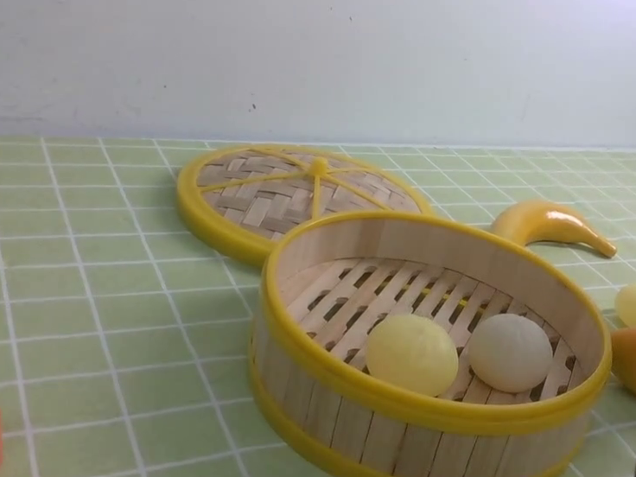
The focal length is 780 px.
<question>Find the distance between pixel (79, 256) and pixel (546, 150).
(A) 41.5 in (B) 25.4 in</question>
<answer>B</answer>
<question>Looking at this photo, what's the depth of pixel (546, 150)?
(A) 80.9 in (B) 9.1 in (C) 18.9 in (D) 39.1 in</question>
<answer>D</answer>
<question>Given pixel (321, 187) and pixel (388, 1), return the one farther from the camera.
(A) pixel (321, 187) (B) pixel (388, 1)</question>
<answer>B</answer>
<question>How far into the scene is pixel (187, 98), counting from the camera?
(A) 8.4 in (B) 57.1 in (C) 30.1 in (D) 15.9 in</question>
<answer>C</answer>
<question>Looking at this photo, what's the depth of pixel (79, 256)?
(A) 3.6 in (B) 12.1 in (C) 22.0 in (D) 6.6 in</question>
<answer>C</answer>
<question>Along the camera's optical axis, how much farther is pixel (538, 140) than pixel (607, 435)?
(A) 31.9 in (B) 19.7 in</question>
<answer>B</answer>
